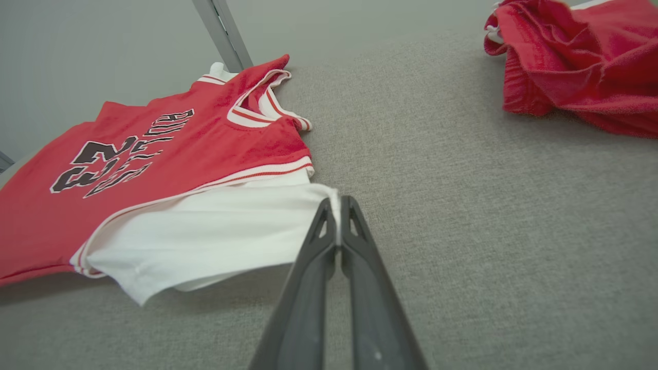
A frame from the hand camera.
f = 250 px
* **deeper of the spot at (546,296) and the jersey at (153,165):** The jersey at (153,165).
